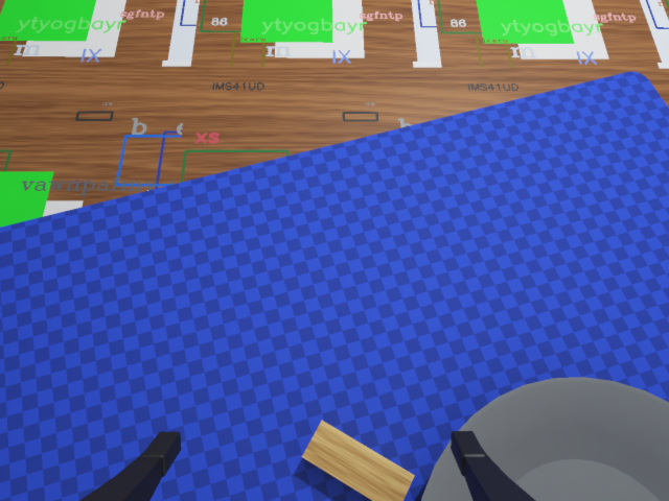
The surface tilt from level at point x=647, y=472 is 23 degrees.
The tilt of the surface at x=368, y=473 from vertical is 90 degrees.
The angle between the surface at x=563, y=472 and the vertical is 90 degrees.
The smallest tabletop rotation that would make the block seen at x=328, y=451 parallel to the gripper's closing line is 29 degrees.
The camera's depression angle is 67 degrees.
